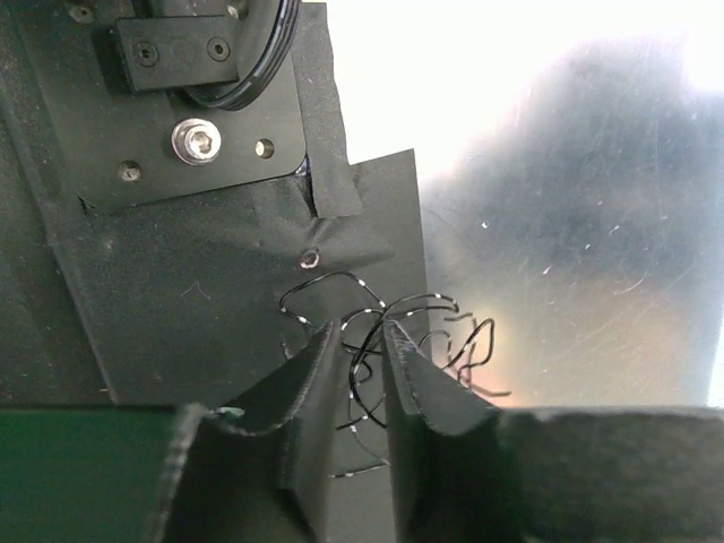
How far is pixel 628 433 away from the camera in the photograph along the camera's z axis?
0.032 metres

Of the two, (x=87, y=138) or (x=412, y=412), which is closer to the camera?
(x=412, y=412)

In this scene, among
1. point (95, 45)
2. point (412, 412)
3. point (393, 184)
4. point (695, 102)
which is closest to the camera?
point (412, 412)

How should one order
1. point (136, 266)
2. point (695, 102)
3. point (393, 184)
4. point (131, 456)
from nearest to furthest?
point (131, 456)
point (136, 266)
point (393, 184)
point (695, 102)

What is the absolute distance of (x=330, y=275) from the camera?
17.2cm

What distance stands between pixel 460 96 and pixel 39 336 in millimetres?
175

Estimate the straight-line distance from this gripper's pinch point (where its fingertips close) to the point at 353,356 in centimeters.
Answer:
4.0

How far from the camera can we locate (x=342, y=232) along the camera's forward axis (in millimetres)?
170

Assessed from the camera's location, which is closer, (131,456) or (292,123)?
(131,456)

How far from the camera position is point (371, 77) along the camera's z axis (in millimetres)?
162

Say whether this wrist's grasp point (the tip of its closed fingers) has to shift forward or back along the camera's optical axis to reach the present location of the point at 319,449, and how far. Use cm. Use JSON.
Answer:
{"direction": "back", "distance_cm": 7.5}

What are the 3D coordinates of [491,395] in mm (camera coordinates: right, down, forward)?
(70, 64, 245)

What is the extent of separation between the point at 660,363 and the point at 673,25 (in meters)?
0.243

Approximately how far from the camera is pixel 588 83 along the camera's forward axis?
0.746 feet

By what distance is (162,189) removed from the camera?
12.9 cm

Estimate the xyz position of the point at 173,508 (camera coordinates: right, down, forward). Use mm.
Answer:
(-13, 15, 29)

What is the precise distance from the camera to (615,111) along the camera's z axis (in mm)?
244

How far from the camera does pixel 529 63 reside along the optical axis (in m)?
0.202

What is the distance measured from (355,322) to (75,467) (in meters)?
0.154

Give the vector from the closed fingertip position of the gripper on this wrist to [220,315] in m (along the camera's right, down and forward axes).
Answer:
(-0.048, -0.005, 0.004)

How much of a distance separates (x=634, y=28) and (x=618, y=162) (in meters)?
0.070

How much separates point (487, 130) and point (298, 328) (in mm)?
121

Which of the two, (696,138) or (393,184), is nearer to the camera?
(393,184)

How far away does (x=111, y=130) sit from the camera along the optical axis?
11.9 centimetres

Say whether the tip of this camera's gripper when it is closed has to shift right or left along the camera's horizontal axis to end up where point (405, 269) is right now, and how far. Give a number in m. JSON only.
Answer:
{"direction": "right", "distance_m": 0.019}

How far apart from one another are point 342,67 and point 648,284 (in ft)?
0.895

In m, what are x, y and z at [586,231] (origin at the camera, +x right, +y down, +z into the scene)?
(0.129, -0.027, 0.256)
